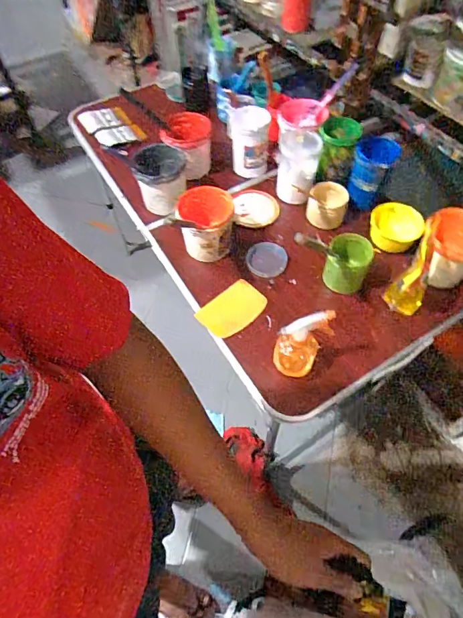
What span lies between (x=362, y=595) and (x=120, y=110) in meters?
1.25

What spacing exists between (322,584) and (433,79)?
1.24 meters

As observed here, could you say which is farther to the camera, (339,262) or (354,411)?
(354,411)

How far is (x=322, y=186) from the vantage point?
956 mm

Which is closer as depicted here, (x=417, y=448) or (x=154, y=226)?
(x=154, y=226)

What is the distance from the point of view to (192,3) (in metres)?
1.58

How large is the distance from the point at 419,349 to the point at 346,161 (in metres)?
0.46

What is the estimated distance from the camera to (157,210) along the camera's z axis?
98.4 cm

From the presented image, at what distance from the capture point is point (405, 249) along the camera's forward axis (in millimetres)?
906

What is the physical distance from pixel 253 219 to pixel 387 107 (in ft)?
1.96

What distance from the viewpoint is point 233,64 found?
1192 mm

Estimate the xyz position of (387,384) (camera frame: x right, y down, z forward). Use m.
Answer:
(0.540, 0.260, 1.382)

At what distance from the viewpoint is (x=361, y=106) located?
1192mm

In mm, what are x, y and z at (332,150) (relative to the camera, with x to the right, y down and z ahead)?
(237, -372, 941)

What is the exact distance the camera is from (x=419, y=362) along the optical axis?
4.461 feet

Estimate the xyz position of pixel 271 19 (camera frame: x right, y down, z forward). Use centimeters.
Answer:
(13.5, -96.5, 133.7)

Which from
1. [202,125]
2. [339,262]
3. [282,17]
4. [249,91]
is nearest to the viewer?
[339,262]

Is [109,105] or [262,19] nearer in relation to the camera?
[109,105]

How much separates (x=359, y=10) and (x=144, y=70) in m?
1.54

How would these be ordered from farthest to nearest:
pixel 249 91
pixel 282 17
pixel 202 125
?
pixel 282 17
pixel 249 91
pixel 202 125

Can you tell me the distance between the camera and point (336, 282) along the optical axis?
854mm

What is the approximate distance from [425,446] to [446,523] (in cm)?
23.3

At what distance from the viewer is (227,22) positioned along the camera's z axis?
1604mm
